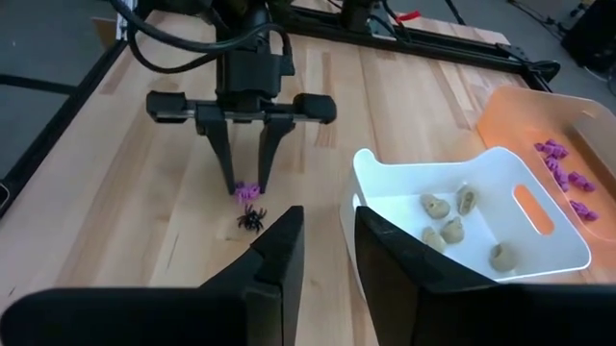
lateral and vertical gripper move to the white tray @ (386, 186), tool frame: right 7.8 centimeters; down 8.2 centimeters
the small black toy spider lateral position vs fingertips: left 6.6 centimeters
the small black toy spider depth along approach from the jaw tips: 18.6 centimeters
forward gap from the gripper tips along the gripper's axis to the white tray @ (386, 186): 22.5 centimeters
